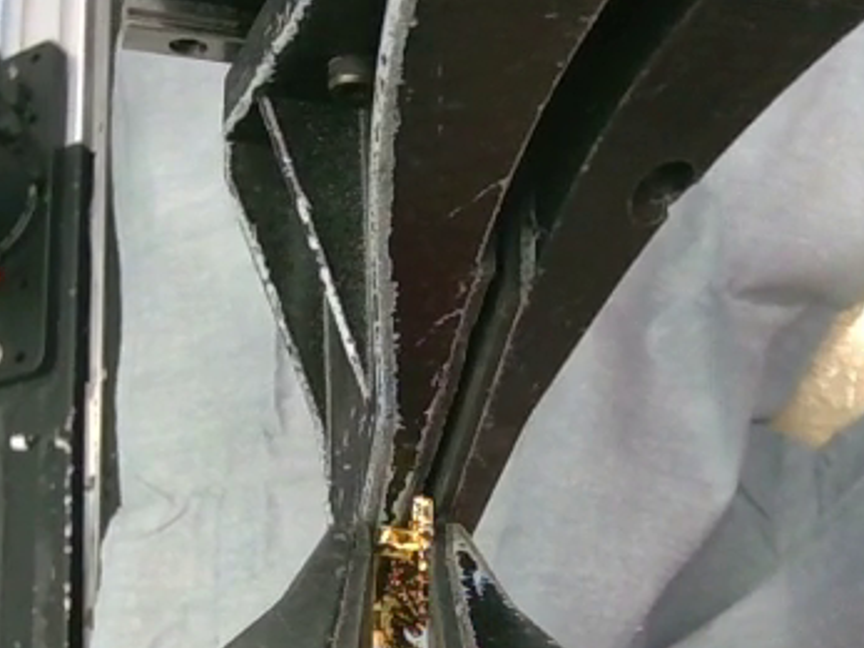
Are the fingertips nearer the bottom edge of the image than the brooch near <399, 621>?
no

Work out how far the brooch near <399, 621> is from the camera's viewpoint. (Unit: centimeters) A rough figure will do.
14

